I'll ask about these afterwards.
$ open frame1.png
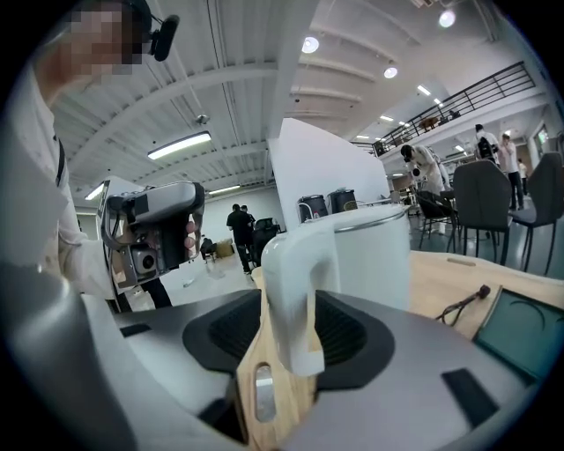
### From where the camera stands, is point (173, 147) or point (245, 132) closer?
point (173, 147)

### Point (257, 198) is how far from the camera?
4.75 m

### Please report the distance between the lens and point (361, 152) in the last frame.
3.44 m

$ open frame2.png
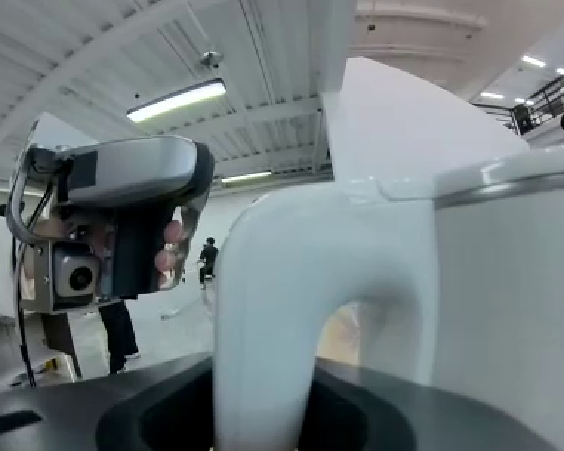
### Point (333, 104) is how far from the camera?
2.53 m

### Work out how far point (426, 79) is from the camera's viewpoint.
5.90 m

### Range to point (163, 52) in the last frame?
1.66 m

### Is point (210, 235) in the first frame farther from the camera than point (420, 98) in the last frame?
yes

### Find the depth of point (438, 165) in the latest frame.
2.65 m

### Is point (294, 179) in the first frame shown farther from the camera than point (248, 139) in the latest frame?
no

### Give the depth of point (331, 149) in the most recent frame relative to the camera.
2.56 m

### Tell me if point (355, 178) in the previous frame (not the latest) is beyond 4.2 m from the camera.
no

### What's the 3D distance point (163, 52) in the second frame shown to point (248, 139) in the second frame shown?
2.17 m

